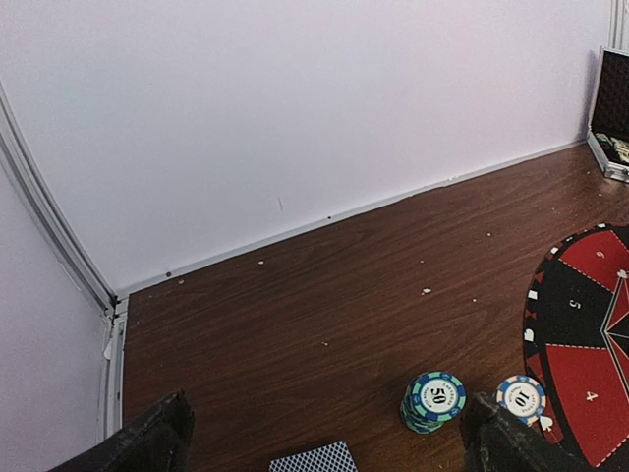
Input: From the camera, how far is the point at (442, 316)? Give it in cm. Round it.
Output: Looks like 33 centimeters.
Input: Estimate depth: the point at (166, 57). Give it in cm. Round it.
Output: It's roughly 31 centimeters from the lens.
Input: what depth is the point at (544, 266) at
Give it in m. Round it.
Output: 0.35 meters from the camera.
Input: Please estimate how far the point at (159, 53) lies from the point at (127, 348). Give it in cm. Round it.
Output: Just about 35 centimeters.
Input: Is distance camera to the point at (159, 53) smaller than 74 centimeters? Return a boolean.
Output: True
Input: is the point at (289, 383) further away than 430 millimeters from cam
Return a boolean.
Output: False
